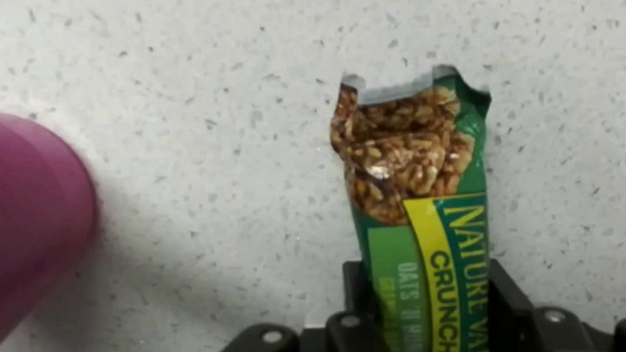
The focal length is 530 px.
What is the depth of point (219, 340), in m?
0.194
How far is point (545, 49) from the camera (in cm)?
16.4
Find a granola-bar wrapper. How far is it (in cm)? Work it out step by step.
Pixel: (406, 127)
Edges: (358, 237), (487, 236)
Apparent size = √((487 - 358)² + (237 - 236)²) = 129 px
Actual size ≈ 3.5 cm
Depth = focal length × actual size / apparent size = 530 × 3.5 / 129 = 14.4 cm
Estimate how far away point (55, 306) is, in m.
0.189
